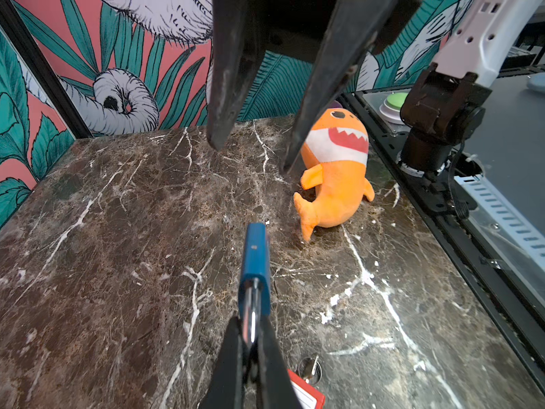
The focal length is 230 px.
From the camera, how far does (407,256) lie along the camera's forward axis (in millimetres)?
328

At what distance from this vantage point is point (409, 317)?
0.28m

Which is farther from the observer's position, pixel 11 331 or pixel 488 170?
pixel 488 170

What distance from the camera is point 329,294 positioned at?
294 millimetres

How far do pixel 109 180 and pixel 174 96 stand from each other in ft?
0.90

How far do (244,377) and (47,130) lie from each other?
29.23 inches

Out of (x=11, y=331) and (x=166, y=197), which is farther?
(x=166, y=197)

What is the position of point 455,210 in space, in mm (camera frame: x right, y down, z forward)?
(259, 7, 356)

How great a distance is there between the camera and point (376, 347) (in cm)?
25.8

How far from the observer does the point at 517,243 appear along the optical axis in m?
0.34

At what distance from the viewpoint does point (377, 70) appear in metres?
0.63

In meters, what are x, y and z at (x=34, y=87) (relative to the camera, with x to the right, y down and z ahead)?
(-0.568, -0.261, 0.483)

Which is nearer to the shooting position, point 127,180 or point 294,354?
point 294,354

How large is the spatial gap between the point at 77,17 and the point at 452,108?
0.72 metres

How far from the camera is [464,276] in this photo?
0.31 metres

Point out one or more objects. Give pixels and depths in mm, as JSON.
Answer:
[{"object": "blue padlock", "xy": [255, 258], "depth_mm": 101}, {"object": "orange shark plush", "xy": [333, 169], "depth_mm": 352}, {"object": "bench", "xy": [106, 248], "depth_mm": 339}]

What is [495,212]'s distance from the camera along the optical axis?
36.8cm

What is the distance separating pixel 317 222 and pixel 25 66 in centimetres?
71.8
